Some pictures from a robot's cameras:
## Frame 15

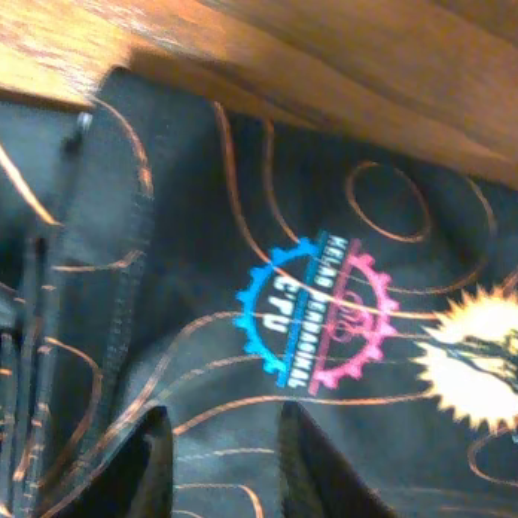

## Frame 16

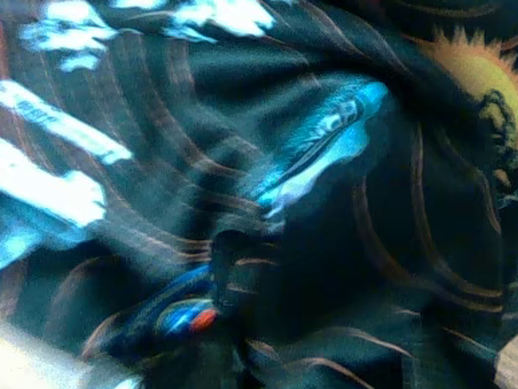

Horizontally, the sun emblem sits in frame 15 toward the right.
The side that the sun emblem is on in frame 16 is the right.
